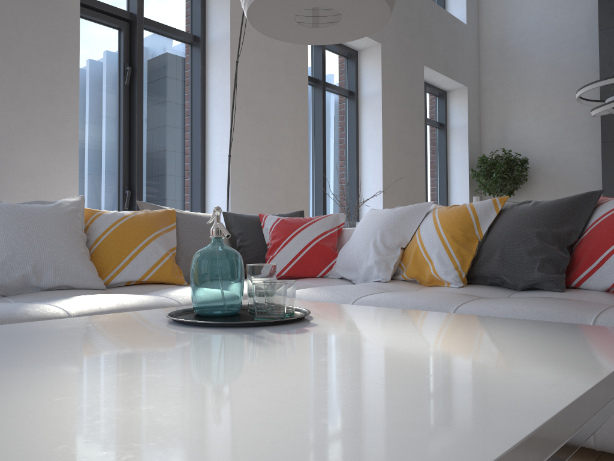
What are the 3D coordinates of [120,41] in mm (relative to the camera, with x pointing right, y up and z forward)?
(-1498, 1518, 4279)

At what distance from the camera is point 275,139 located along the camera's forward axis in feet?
16.1

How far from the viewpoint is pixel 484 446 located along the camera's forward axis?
43cm

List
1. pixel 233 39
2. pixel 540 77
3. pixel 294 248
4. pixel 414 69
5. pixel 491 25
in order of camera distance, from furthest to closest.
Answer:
pixel 491 25
pixel 540 77
pixel 414 69
pixel 233 39
pixel 294 248

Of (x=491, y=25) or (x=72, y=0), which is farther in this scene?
(x=491, y=25)

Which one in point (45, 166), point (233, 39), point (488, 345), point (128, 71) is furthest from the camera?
point (233, 39)

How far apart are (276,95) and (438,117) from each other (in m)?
4.06

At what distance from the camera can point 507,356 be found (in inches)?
30.9

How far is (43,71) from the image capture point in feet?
11.1

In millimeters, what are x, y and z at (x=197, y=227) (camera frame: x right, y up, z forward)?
(-590, 18, 2866)

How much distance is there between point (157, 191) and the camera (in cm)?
450

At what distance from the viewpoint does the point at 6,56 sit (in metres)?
3.22

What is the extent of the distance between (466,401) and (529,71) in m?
8.29

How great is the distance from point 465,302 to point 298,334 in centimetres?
97

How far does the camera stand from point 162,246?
2.55 metres

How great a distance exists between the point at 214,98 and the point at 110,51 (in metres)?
0.91

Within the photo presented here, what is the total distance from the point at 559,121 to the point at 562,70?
719mm

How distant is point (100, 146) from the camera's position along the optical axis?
4135 millimetres

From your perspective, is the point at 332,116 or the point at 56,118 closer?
the point at 56,118

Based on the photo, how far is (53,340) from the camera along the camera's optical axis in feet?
3.09

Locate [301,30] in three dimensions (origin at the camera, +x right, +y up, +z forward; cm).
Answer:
(-2, 79, 210)

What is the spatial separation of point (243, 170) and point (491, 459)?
4.32 metres

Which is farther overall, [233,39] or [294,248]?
[233,39]
